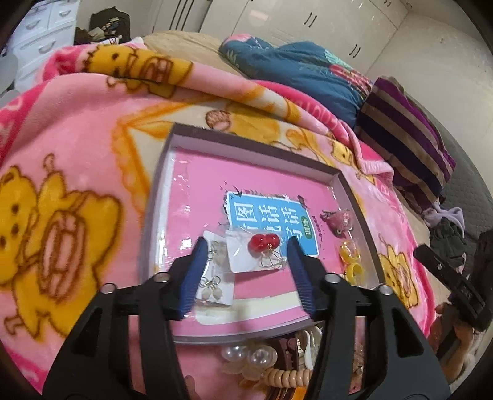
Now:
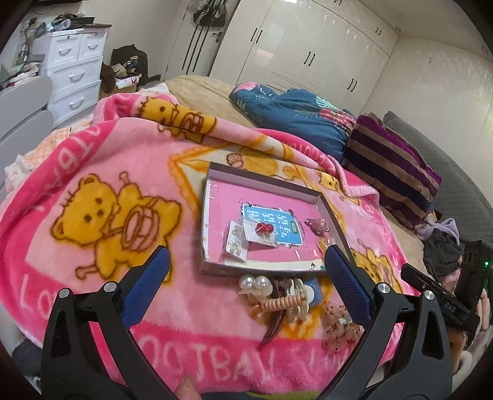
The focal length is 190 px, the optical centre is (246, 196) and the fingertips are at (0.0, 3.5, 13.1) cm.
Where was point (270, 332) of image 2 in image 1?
out of view
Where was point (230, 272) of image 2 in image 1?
[204, 340]
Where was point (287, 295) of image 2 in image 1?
[299, 363]
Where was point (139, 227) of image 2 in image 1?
[55, 254]
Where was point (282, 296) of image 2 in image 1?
[292, 366]
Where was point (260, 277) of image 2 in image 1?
[257, 348]
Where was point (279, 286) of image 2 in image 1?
[288, 348]
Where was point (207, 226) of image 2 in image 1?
[163, 240]
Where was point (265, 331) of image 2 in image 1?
[263, 398]
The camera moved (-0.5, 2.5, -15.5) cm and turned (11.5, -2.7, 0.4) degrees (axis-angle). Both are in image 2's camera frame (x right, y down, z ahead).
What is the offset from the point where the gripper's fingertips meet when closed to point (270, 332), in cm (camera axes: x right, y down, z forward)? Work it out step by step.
In image 1: out of view, so can't triangulate
Depth by eye ≈ 20.1 cm
Right of the camera ≈ 3.1 cm
Down from the camera ≈ 17.8 cm
From the fingertips = (right, down, depth) - fingertips = (3.1, 17.8, 20.1) - (0.0, 3.5, 13.1) = (3.1, 14.3, 7.0) cm
Is that point where the fingertips would close? no
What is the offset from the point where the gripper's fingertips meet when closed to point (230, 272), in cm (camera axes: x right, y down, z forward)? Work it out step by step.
In image 1: (204, 340)
Lens distortion: too large to triangulate
Depth by eye ≈ 24.0 cm
Right of the camera ≈ -2.2 cm
Down from the camera ≈ 10.2 cm
From the fingertips = (right, down, depth) - fingertips = (-2.2, 10.2, 24.0) - (0.0, 3.5, 13.1) = (-2.2, 6.7, 10.9) cm
Is that point where the fingertips would close? no
